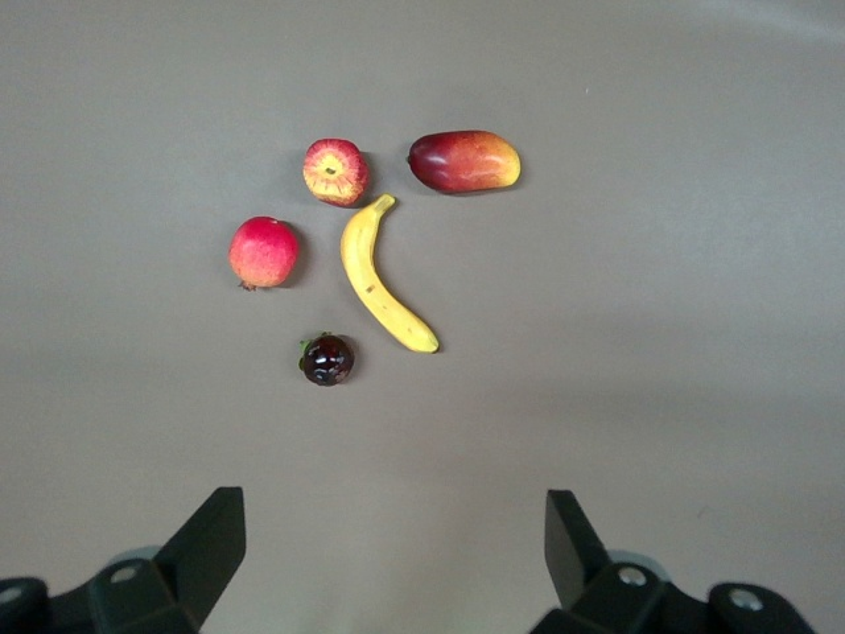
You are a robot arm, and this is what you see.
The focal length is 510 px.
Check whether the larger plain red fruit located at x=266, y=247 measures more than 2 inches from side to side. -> yes
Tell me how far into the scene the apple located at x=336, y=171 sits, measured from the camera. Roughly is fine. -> 22 inches
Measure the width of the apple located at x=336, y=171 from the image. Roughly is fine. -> 3 inches
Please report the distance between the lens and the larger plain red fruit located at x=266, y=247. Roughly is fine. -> 22 inches
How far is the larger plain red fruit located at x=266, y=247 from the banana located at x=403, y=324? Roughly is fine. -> 7 inches
